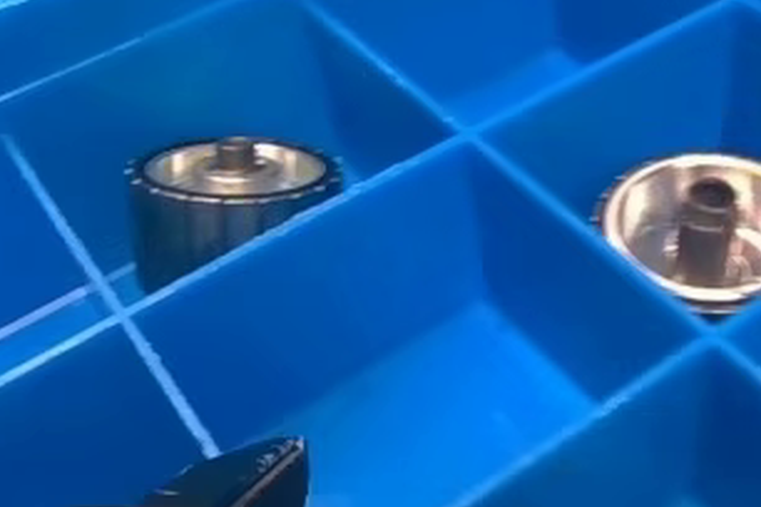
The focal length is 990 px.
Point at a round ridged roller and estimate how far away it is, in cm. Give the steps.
Position in the image: (202, 200)
Opposite edges: (135, 231), (302, 147)
Size in pixels = √((302 - 135)² + (231 - 147)²) = 187 px
Real size ≈ 3.2 cm
Distance from the camera = focal length × real size / size in pixels = 990 × 3.2 / 187 = 16.9 cm
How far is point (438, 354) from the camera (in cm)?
17.9
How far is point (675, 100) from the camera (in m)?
0.181
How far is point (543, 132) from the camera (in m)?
0.168
